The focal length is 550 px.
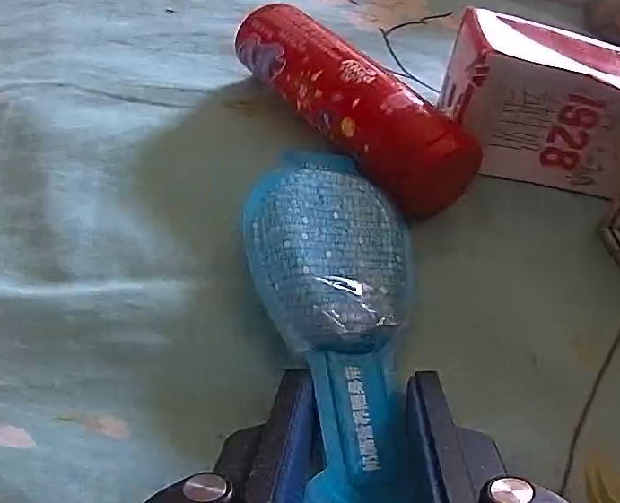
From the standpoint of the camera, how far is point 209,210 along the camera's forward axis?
154mm

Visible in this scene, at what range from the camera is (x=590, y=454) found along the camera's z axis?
0.393 ft

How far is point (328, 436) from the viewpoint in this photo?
109mm

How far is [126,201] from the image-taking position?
15.2 centimetres

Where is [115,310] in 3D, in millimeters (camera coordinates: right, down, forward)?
(-48, 15, 131)

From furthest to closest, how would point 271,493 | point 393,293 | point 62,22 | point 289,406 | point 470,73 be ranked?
point 62,22, point 470,73, point 393,293, point 289,406, point 271,493

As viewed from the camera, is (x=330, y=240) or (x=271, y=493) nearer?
(x=271, y=493)

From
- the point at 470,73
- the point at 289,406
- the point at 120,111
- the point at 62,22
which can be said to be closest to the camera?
the point at 289,406

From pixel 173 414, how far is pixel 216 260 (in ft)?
0.142

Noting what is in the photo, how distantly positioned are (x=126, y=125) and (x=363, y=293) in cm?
9.9

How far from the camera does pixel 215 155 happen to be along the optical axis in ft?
0.547

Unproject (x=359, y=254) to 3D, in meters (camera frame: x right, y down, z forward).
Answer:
(0.011, 0.001, 0.128)

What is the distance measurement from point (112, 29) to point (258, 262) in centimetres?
13.7

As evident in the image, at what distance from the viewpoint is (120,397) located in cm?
11.8

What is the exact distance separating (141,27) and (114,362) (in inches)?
5.70

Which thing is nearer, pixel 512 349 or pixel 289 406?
pixel 289 406

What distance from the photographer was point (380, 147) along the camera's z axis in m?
0.147

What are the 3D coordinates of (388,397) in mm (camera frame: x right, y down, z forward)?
(16, 31, 114)

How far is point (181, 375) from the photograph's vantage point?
0.124 metres

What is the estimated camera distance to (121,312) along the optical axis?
0.131 meters

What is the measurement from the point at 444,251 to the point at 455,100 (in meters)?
0.047

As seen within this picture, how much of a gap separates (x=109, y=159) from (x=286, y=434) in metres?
0.105
